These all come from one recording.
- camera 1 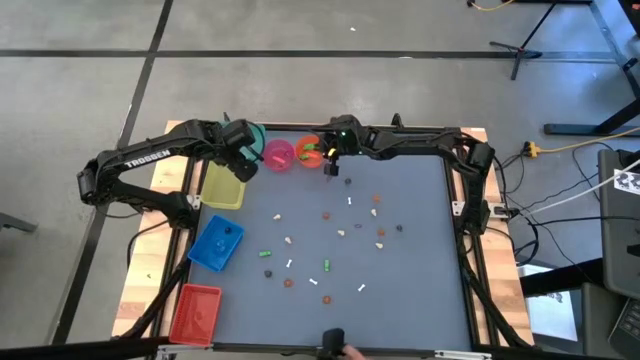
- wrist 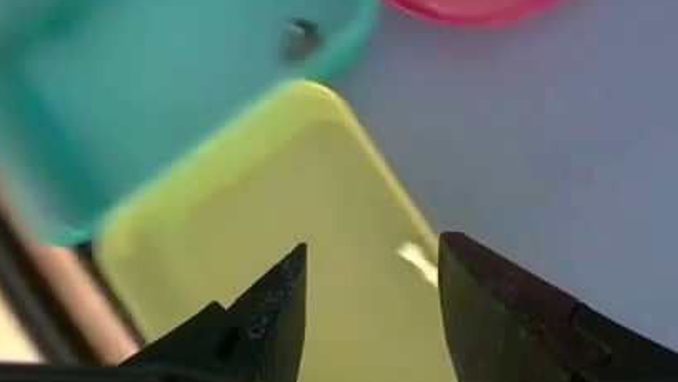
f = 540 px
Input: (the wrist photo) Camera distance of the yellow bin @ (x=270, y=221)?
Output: 0.287 m
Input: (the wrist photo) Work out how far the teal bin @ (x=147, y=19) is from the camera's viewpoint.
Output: 0.293 m
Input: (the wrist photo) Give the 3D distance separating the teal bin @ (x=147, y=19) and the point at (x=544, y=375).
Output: 0.288 m
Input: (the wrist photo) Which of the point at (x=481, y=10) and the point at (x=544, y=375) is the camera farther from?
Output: the point at (x=481, y=10)
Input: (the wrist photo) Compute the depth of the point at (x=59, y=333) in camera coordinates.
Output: 0.296 m
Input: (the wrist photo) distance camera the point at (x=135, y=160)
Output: 0.299 m
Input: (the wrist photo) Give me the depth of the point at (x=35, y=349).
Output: 0.295 m
